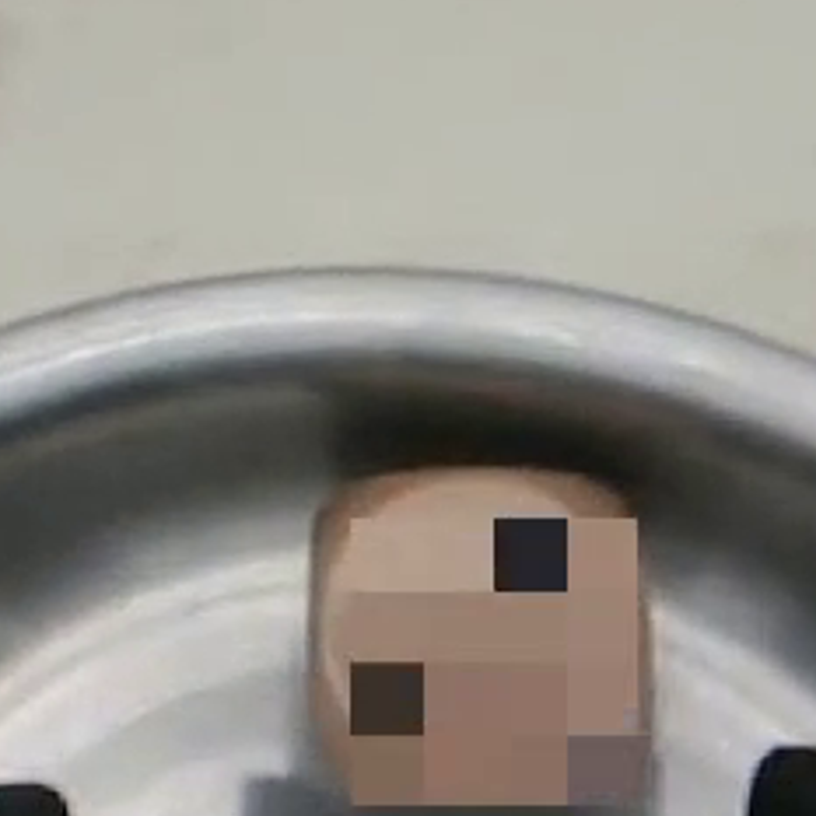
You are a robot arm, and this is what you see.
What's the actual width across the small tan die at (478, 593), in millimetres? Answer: 29
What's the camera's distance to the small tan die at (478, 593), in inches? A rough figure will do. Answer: 6
